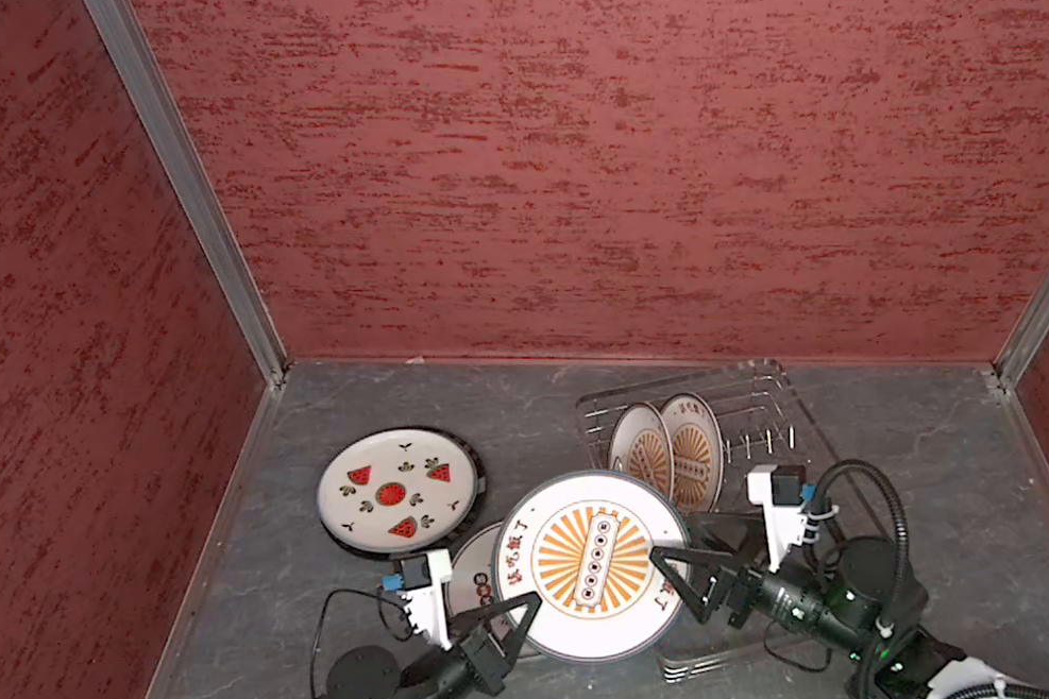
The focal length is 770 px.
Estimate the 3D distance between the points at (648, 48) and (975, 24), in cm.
37.3
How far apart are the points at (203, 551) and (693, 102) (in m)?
0.885
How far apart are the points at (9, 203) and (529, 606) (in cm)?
62.2
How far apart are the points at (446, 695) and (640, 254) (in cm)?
68.1
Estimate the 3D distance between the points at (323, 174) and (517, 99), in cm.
28.7
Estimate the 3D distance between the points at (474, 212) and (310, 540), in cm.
49.7
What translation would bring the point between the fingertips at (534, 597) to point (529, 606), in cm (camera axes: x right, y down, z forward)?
-0.3, 0.6, -1.0
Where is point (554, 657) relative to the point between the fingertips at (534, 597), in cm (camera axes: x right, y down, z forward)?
2.1, 5.9, -0.3
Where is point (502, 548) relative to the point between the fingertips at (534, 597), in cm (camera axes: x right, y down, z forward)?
-2.8, -5.3, -2.8
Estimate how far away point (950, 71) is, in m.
0.919
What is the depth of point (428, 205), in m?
1.060
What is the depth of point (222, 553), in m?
1.043
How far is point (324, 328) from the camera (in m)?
1.231
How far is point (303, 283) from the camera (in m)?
1.171
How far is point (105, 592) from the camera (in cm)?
86.3
